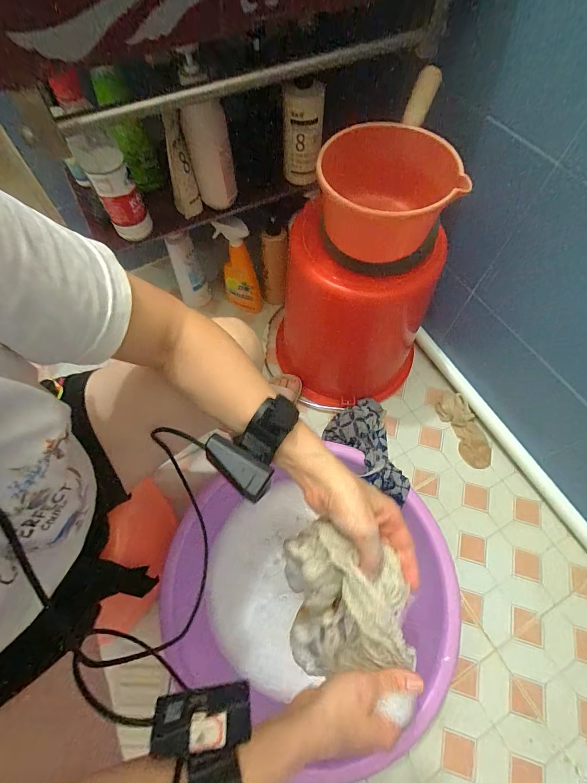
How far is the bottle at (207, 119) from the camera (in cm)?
58.1
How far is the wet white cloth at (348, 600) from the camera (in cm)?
33.9
